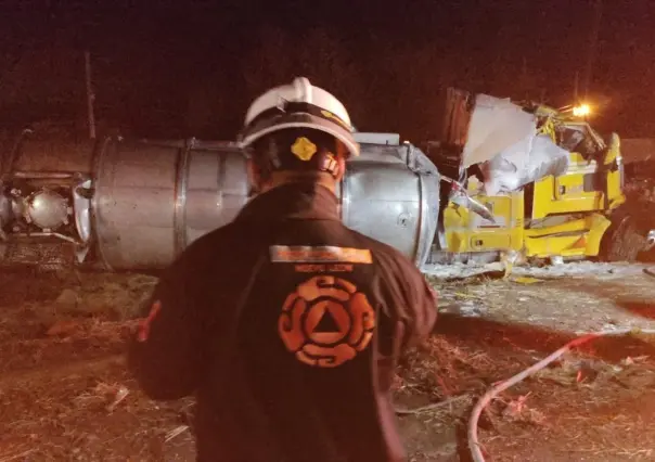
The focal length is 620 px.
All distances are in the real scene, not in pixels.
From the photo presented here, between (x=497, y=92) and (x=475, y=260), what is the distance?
441 inches

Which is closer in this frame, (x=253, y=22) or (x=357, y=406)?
(x=357, y=406)

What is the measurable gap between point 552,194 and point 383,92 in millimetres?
10284

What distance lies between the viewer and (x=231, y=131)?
15.2 m

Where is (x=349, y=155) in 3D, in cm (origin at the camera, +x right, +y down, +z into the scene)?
(6, -20, 167)

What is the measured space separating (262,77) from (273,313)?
15.9 meters

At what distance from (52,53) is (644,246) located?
14.4 metres

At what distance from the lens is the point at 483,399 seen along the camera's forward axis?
14.6 ft

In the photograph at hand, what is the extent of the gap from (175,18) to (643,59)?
14640mm

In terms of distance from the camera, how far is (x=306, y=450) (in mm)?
1452

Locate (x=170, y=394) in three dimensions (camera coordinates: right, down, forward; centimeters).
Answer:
(-38, 40, 153)

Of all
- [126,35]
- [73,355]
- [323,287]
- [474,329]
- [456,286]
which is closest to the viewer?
[323,287]

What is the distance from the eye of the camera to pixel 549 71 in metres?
19.6

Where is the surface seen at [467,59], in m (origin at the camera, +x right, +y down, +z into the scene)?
(4.42, -5.42, 19.62)

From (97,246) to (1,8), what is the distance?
1234 cm

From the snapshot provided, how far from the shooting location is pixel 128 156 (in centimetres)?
675

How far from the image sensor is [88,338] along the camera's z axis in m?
5.69

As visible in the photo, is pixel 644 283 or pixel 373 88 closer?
pixel 644 283

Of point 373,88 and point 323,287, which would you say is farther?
point 373,88

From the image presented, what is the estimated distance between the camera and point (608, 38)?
19719mm

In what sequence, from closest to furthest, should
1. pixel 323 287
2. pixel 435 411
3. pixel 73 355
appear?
pixel 323 287
pixel 435 411
pixel 73 355

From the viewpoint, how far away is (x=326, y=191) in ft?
4.98

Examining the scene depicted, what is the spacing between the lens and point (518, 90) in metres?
18.7
